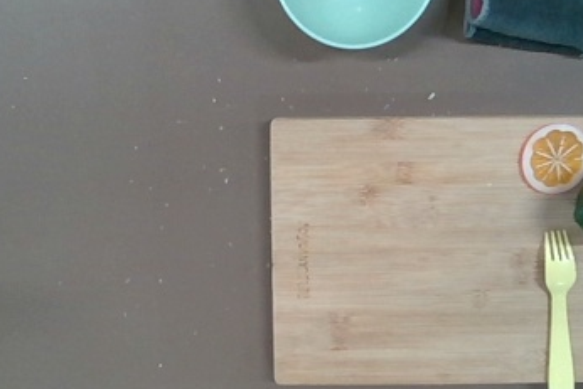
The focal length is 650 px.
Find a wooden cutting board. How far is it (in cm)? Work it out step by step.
Position in the image: (408, 224)
Edge pixels: (471, 118), (471, 383)
Apparent size = 383 - 118 = 265 px
True size: about 23.6 cm
Depth = focal length * true size / apparent size = 650 * 23.6 / 265 = 57.9 cm
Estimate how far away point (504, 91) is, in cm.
53.5
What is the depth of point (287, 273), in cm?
56.3
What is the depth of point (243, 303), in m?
0.584
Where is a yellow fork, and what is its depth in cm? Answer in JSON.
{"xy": [555, 243], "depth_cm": 54.5}
